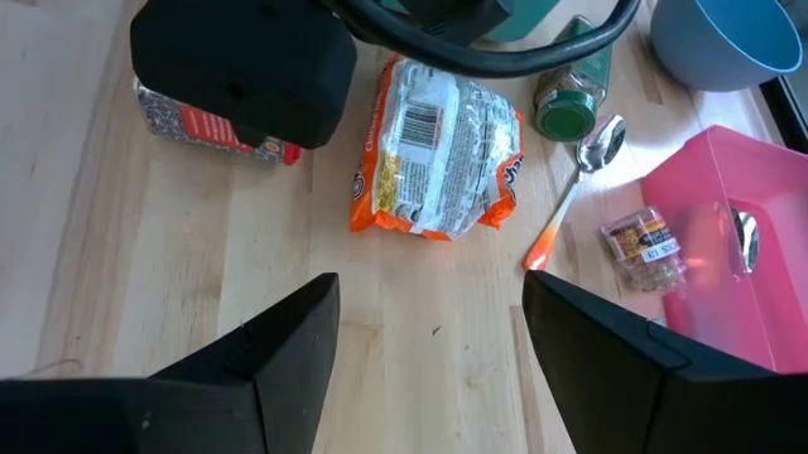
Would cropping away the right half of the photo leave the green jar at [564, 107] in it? no
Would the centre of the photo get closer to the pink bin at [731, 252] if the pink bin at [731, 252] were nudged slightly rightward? no
